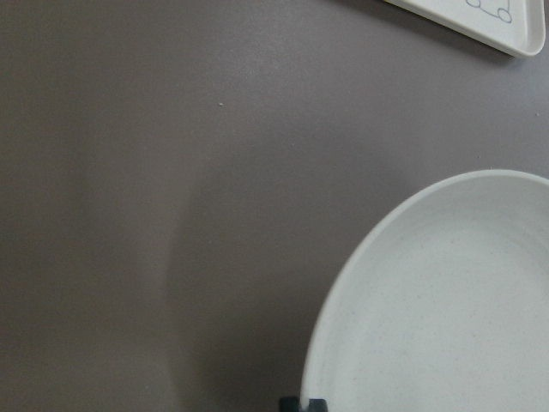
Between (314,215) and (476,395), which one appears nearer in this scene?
(476,395)

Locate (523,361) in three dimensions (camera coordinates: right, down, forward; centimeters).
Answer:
(13.0, 8.0, 20.7)

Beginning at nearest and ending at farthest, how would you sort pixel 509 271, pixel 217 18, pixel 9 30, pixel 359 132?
1. pixel 9 30
2. pixel 509 271
3. pixel 217 18
4. pixel 359 132

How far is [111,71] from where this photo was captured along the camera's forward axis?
20.0 cm

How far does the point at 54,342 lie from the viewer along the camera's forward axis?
0.17 meters

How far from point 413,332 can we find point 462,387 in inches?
1.55

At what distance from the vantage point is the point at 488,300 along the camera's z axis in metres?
0.20

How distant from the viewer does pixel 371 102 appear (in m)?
0.27

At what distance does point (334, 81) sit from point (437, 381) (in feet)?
0.60

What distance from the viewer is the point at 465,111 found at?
312 millimetres

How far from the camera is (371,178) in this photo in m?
0.26

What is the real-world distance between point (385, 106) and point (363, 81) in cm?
2.4

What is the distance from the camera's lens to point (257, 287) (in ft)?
0.72

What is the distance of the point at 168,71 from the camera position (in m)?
0.21

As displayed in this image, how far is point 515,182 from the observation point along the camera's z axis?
0.19 meters

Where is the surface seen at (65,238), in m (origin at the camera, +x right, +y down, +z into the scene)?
(-0.096, 0.014, 0.182)

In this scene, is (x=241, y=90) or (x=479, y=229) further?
(x=241, y=90)

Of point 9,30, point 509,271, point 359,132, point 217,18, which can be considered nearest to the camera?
point 9,30

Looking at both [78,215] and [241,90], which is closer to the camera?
[78,215]

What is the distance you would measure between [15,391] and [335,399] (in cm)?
13.5

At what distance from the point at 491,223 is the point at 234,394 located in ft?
0.51

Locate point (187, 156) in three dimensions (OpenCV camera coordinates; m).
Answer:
(-0.046, -0.027, 0.211)

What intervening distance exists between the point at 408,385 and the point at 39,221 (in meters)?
0.18
